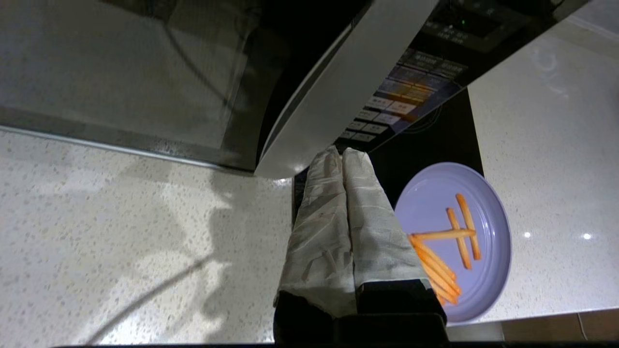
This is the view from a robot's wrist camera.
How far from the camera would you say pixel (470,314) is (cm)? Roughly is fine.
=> 39 cm
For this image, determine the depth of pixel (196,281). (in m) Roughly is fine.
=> 0.30 m
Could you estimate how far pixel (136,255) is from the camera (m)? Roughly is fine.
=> 0.29 m
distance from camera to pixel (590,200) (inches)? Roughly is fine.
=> 23 in
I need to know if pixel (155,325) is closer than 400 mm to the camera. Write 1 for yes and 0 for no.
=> 1
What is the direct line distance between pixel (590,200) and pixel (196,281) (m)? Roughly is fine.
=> 0.70 m
